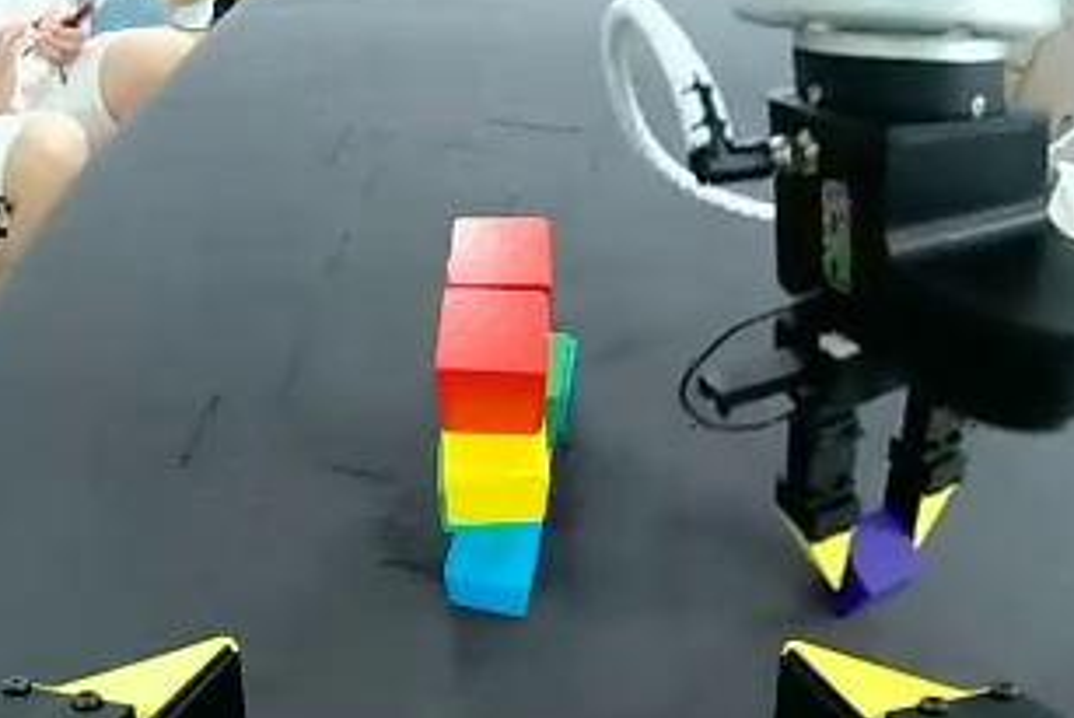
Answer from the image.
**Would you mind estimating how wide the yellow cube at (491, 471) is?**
3.1 cm

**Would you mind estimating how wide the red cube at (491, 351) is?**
3.0 cm

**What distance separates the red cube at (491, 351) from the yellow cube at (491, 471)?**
3.6 cm

